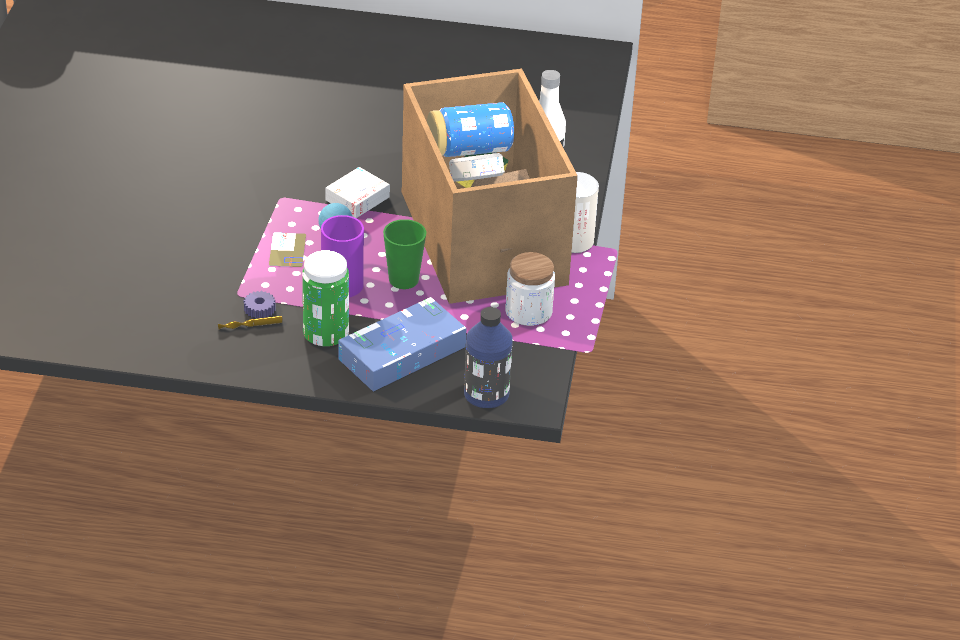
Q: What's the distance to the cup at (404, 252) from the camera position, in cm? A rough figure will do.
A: 366
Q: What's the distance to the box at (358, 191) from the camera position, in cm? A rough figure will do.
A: 386
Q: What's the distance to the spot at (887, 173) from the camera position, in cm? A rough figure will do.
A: 504
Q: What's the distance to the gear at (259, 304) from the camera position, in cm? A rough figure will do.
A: 365
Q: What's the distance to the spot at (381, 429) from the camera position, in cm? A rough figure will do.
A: 437
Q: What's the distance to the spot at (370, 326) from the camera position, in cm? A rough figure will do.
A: 358
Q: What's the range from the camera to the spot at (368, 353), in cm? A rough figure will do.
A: 353
